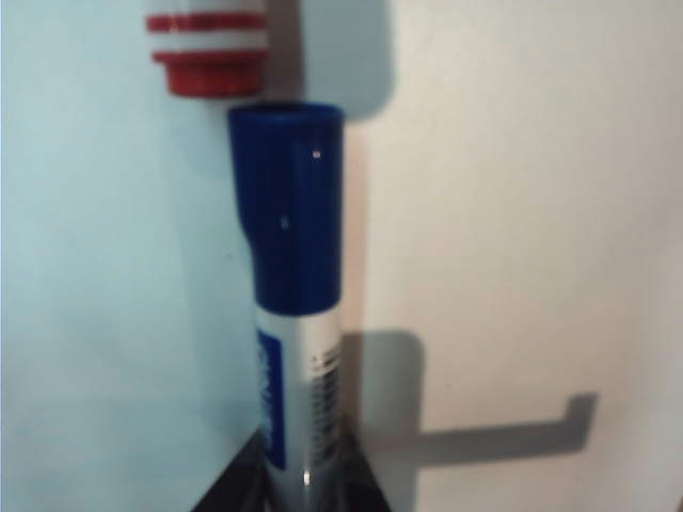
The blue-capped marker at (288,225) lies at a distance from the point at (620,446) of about 0.10 m.
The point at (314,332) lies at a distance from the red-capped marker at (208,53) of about 0.04 m.
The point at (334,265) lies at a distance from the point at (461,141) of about 0.03 m.
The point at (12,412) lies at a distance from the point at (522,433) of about 0.11 m.
